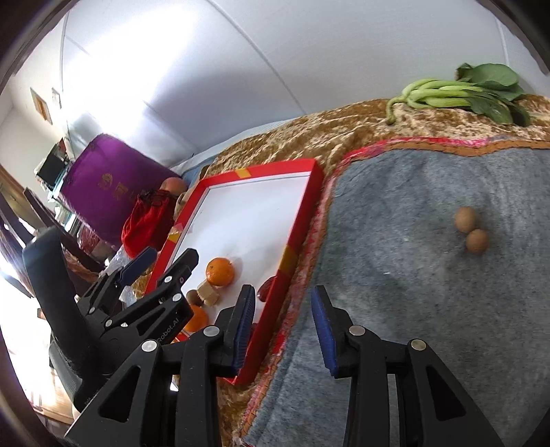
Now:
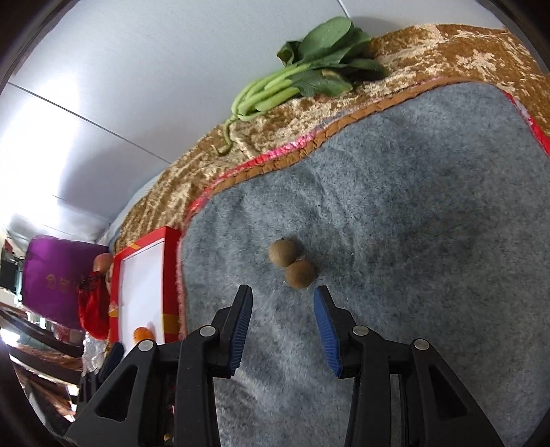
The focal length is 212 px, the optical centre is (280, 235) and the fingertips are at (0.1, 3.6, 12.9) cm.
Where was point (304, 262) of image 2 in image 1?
[483, 233]
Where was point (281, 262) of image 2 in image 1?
[466, 226]
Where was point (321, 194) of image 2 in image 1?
[496, 186]
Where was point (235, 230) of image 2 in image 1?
[412, 188]
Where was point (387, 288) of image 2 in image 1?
[531, 270]
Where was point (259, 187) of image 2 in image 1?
[446, 160]
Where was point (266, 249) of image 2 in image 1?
[442, 213]
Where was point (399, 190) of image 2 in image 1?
[543, 205]
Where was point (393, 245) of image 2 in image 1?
[535, 241]
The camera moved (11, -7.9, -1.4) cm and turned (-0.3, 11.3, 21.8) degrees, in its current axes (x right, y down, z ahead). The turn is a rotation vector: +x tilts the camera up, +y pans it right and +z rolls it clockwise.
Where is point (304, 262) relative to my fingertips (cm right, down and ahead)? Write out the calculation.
Same point in image 1: (483, 233)
Lens distortion: too large to triangulate
Depth ≈ 15.3 cm
Right of the camera = (x − centre x) × depth ÷ focal length = (304 − 280) × 15.3 ÷ 212 = 1.7 cm
Down from the camera = (y − centre y) × depth ÷ focal length = (262 − 235) × 15.3 ÷ 212 = 1.9 cm
Offset = (right, down, depth) − fingertips = (1.7, 1.9, 15.3) − (0.1, 3.6, 12.9) = (1.6, -1.7, 2.4) cm
Would closing now pinch that exact spot? no
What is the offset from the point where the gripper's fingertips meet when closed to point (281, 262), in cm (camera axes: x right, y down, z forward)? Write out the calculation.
Same point in image 1: (466, 226)
Lens distortion: too large to triangulate
Depth ≈ 15.8 cm
Right of the camera = (x − centre x) × depth ÷ focal length = (281 − 280) × 15.8 ÷ 212 = 0.1 cm
Down from the camera = (y − centre y) × depth ÷ focal length = (262 − 235) × 15.8 ÷ 212 = 2.0 cm
Offset = (right, down, depth) − fingertips = (0.1, 2.0, 15.8) − (0.1, 3.6, 12.9) = (0.0, -1.6, 2.9) cm
Would closing now pinch that exact spot? no
